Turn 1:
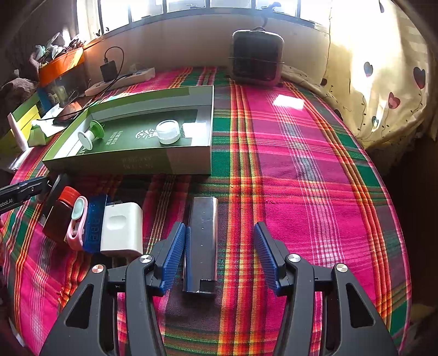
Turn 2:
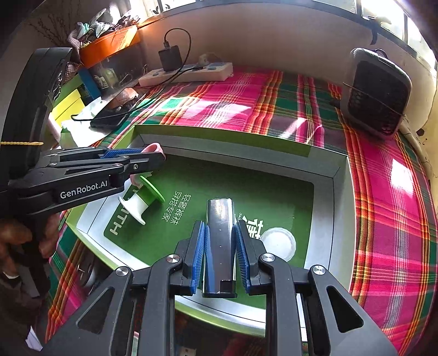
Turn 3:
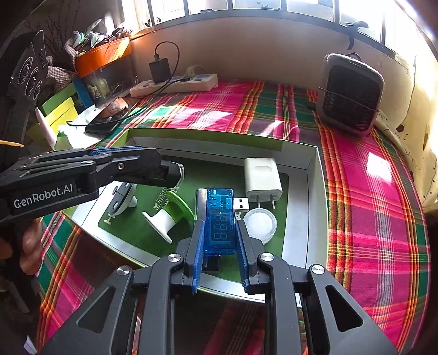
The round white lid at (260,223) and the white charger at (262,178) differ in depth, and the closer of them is the round white lid.
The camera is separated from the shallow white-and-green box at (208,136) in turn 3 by 0.182 metres.
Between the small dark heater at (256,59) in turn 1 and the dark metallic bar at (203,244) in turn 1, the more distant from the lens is the small dark heater.
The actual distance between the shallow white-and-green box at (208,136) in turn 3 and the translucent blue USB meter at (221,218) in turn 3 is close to 0.100 metres.
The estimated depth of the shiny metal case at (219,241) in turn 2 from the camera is 0.115 metres.
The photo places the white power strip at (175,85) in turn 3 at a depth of 0.359 metres.
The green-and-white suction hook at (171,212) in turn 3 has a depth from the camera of 0.130 metres.
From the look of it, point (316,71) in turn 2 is 0.293 metres from the camera.
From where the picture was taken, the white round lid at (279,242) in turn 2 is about 0.105 metres away.
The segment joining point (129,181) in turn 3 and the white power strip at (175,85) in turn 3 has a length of 0.338 metres.
